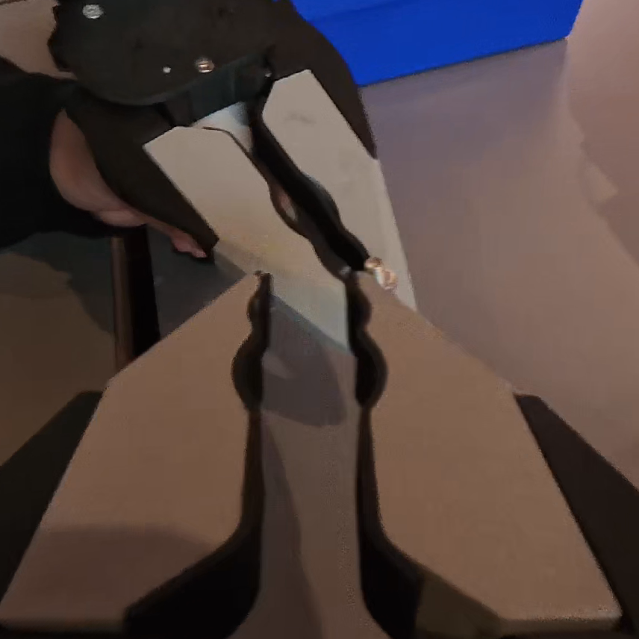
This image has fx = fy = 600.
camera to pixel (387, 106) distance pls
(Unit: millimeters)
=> approximately 383 millimeters
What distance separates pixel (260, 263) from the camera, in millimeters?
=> approximately 181 millimeters
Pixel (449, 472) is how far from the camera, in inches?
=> approximately 3.2 inches
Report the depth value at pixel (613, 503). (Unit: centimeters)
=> approximately 7.7 centimeters
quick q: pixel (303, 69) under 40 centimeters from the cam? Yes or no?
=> yes
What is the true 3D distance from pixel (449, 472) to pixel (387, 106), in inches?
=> approximately 13.4 inches
